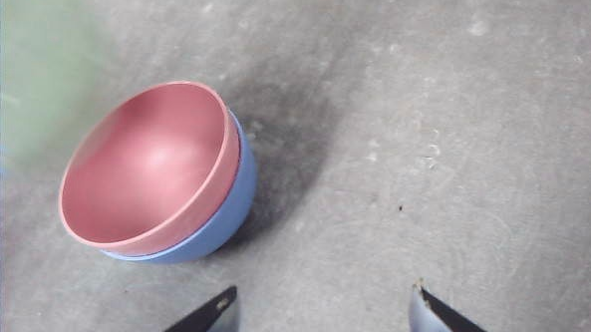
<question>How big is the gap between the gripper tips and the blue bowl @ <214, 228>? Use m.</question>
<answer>0.203</answer>
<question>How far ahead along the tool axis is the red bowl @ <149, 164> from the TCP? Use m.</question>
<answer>0.281</answer>
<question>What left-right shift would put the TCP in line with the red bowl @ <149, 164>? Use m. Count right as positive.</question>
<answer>-0.158</answer>
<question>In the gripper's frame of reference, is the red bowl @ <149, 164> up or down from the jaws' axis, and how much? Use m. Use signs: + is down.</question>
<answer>0.035</answer>
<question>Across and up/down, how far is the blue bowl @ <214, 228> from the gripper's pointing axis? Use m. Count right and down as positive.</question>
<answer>[-0.079, 0.055]</answer>
